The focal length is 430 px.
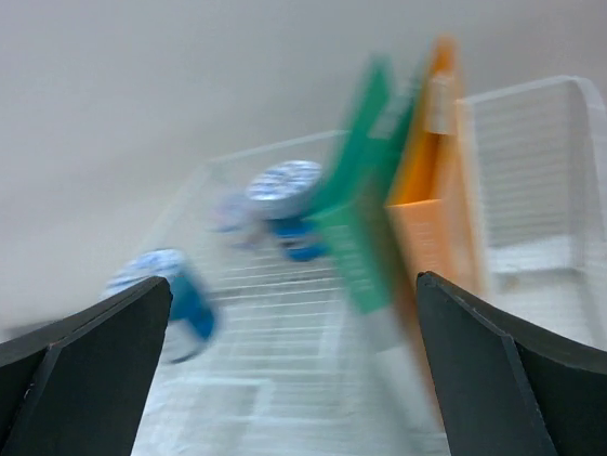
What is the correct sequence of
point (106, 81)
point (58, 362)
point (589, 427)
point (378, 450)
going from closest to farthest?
1. point (589, 427)
2. point (58, 362)
3. point (378, 450)
4. point (106, 81)

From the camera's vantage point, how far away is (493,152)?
48.8 cm

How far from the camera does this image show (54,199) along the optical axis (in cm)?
69.0

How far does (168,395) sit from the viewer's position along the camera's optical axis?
2.005 feet

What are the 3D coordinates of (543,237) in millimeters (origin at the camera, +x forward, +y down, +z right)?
(542, 12, 308)

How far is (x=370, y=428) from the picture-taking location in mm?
463

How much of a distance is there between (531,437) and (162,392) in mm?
631

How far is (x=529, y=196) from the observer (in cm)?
51.2

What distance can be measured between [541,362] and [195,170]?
587 millimetres

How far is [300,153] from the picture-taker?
1.888ft

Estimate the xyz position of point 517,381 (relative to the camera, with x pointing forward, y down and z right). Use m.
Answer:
(0.078, 0.028, 0.039)

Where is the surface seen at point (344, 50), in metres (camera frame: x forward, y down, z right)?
(0.486, -0.203, 0.047)

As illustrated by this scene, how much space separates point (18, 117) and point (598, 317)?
0.781 metres

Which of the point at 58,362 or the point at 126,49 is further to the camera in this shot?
the point at 126,49

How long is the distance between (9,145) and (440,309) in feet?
2.351

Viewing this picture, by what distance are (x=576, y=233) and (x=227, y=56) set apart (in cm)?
48.1

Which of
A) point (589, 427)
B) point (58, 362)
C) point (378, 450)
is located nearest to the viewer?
point (589, 427)

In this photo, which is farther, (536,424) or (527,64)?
(527,64)

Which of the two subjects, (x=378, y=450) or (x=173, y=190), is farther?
(x=173, y=190)

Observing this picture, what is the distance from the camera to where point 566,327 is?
456mm

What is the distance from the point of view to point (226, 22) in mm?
487

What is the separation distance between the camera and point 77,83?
0.559 metres

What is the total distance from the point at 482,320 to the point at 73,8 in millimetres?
586
